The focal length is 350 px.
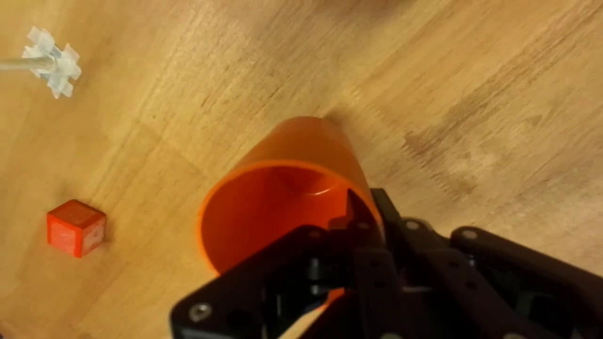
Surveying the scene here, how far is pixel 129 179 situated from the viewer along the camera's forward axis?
302 millimetres

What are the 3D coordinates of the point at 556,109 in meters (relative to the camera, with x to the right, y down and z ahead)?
(0.143, -0.035, 0.196)

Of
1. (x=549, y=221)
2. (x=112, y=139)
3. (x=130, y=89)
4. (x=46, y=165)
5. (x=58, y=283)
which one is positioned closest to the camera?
(x=549, y=221)

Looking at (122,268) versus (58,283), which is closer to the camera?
(122,268)

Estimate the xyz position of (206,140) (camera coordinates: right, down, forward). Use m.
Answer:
(-0.074, -0.024, 0.265)

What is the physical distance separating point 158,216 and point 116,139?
7.6 centimetres

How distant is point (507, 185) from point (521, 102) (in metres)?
0.053

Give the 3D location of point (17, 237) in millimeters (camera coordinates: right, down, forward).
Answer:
(-312, 72, 378)

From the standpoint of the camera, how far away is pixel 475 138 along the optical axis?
21.3cm

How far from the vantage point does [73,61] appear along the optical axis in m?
0.268

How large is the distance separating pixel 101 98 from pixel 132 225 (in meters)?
0.118

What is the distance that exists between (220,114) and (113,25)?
0.098 meters

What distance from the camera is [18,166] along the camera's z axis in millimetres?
332

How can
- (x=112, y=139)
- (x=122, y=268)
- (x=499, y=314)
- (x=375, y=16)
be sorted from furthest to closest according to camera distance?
(x=122, y=268) > (x=112, y=139) > (x=375, y=16) > (x=499, y=314)

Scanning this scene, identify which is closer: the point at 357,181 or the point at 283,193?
the point at 357,181

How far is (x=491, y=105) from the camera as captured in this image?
20.4 cm

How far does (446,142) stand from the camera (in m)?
0.219

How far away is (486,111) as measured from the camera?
0.675ft

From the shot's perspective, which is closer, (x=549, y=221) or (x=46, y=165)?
(x=549, y=221)

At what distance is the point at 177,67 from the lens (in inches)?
9.72

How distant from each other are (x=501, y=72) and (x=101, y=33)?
26.8cm

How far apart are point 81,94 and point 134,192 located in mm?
90

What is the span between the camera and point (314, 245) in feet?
0.374
